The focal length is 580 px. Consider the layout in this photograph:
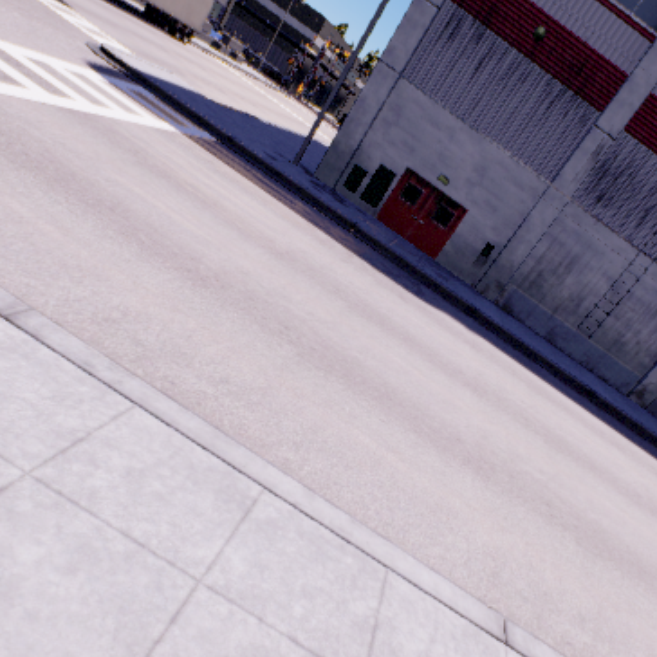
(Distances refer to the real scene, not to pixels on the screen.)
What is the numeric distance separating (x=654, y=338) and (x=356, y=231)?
43.4ft

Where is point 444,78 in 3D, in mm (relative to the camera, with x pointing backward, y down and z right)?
(-22624, -9298, 4511)

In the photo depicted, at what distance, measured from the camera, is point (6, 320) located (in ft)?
16.4

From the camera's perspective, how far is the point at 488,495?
25.4 feet

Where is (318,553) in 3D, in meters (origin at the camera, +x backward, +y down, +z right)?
(-4.44, 1.79, -0.07)

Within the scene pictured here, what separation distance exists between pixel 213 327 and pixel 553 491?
20.4 feet

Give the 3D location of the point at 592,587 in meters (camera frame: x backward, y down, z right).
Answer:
(-7.05, 3.46, 3.52)

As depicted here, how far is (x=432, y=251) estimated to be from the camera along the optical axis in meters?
24.2

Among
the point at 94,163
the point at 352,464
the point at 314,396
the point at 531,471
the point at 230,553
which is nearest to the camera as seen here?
the point at 230,553

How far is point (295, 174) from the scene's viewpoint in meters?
21.6

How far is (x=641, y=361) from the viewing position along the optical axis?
22954 mm

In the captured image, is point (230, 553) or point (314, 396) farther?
point (314, 396)

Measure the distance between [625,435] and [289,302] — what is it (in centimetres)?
1287

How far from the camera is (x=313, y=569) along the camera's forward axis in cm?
425

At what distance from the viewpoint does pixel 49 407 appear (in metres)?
4.35

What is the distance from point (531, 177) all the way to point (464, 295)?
5.82 m

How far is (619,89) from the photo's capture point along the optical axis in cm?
2110

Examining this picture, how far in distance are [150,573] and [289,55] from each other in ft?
293

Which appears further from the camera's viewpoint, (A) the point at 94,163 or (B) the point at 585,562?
(A) the point at 94,163

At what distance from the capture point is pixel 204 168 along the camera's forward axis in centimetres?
1525

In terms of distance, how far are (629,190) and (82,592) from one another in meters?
23.7

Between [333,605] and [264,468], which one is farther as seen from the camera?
[264,468]

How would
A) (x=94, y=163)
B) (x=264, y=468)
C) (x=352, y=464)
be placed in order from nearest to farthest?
(x=264, y=468)
(x=352, y=464)
(x=94, y=163)
